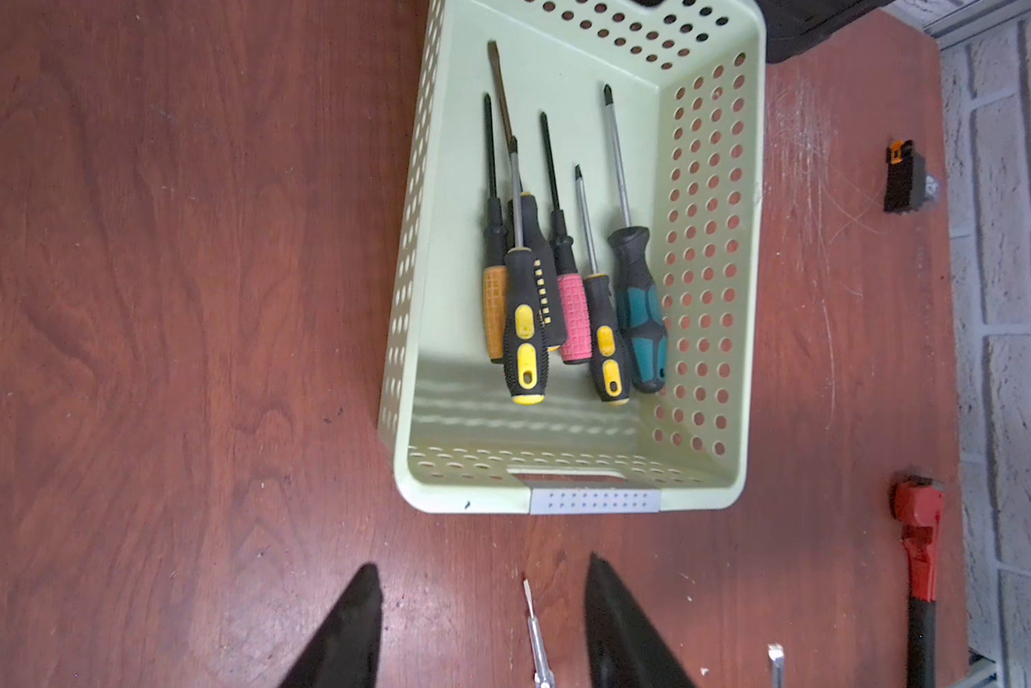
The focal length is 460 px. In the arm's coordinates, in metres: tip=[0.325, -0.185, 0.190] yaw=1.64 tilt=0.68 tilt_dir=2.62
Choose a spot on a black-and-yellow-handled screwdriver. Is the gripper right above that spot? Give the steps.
Black-and-yellow-handled screwdriver: pixel (609, 353)
Where the gripper would land: (350, 440)
Gap right in the image ≈ 0.164 m
Gap up in the image ≈ 0.046 m
Image right, in the arm's axes = (cos(yaw), sin(yaw)) = (cos(1.64), sin(1.64)) = (-0.069, 0.998)
Image up, in the arm's axes = (-sin(yaw), cos(yaw)) = (-0.998, -0.069)
Move = gap right * image right + gap up * image up = 0.164 * (-0.069, 0.998) + 0.046 * (-0.998, -0.069) = (-0.057, 0.160) m
Goal = tip + move = (0.325, -0.185) + (-0.057, 0.160) = (0.268, -0.025) m
Length of the move = sqrt((-0.057)^2 + 0.160^2) = 0.170 m
Lined up (within 0.02 m)? 0.170 >= 0.02, so no
